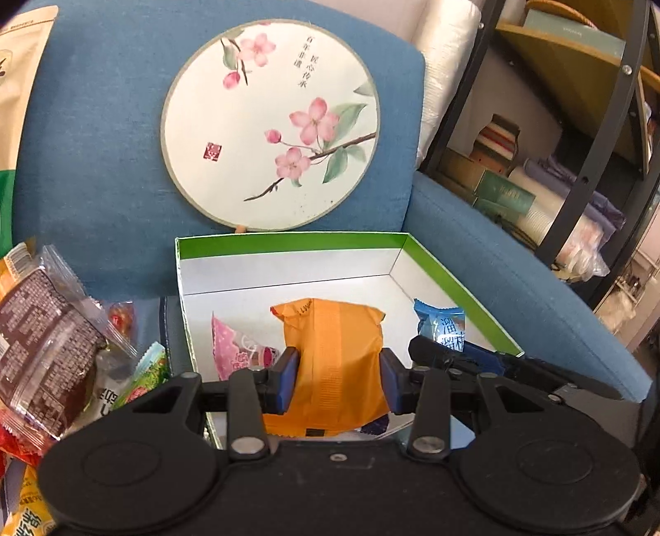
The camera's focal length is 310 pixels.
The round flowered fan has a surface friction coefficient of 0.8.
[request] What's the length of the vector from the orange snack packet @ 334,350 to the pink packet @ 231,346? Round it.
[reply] 9 cm
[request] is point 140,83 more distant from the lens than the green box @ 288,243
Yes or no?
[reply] No
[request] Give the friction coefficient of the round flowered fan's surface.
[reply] 0.8
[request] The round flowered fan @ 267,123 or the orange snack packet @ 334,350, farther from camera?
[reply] The round flowered fan
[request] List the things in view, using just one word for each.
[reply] Gripper, box, packets, fan, sofa, shelf
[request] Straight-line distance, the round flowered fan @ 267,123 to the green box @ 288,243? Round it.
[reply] 12 cm
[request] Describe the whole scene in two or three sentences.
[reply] A black gripper reaches toward an orange packet in a white box with a green rim, with a pink packet and a blue packet nearby. The box sits on a blue sofa in front of a round fan painted with pink flowers, and more colourful packets are piled on the left. A shelf holding various items stands in the background on the right.
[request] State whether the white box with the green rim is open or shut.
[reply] Open
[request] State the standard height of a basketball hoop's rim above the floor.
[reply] A standard basketball rim is 10 feet (about 3.05 metres) above the floor.
